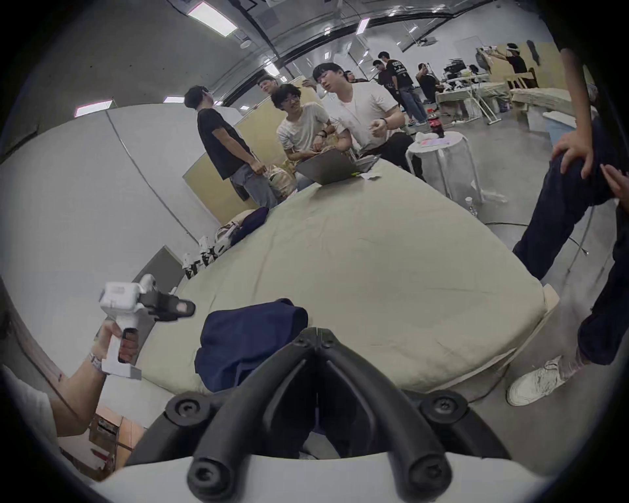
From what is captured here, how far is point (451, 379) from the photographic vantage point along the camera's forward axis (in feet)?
0.505

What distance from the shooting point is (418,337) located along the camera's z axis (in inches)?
8.40

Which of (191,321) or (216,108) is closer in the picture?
(191,321)

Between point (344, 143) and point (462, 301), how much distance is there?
4.772 ft

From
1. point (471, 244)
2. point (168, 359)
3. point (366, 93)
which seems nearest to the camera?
point (471, 244)

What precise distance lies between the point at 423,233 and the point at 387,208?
162 mm

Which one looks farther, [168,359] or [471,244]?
[168,359]

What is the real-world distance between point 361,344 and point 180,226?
92.96 inches

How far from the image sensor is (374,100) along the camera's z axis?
893mm

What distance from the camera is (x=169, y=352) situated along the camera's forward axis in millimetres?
590

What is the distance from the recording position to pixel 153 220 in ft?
5.006

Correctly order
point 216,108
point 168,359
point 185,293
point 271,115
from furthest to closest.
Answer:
point 216,108, point 271,115, point 185,293, point 168,359

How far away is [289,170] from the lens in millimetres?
2067

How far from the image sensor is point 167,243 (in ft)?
5.347

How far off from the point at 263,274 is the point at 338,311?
1.123ft

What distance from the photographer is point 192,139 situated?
2467 millimetres

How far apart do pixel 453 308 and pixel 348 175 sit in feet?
2.596

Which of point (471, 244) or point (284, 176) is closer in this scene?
point (471, 244)

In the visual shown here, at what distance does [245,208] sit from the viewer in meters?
2.334

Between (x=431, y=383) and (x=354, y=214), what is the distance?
1.610ft

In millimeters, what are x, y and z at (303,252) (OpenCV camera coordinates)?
(-32, 3, 555)

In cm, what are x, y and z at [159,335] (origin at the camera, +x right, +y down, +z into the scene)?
(-99.8, 53.8, 84.1)

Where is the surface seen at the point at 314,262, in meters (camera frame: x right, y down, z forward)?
(0.000, 0.028, 0.488)
